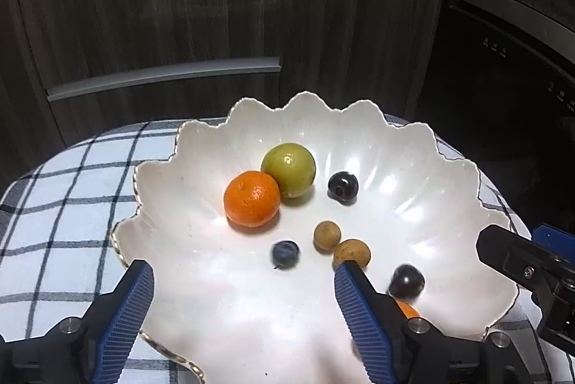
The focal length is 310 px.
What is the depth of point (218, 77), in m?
0.68
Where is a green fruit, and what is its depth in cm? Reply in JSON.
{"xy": [290, 163], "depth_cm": 24.8}
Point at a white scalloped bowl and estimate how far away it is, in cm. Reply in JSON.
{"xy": [262, 335], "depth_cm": 18.7}
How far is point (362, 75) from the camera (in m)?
0.71
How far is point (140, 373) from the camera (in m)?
0.17
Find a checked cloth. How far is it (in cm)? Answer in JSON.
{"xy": [43, 258], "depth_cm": 23.1}
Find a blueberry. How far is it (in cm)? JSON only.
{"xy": [343, 185], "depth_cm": 25.9}
